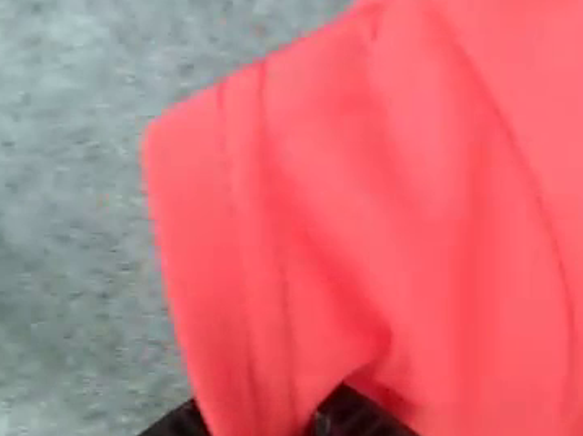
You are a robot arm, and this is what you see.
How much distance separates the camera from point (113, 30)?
~0.171 m

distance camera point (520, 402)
~0.156 m

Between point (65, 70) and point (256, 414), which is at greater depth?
point (65, 70)

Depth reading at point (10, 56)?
~0.174 m

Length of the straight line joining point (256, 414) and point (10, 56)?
~0.103 m

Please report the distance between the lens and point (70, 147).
~0.181 m

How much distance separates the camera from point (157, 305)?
~0.198 m

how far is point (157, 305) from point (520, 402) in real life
~0.096 m

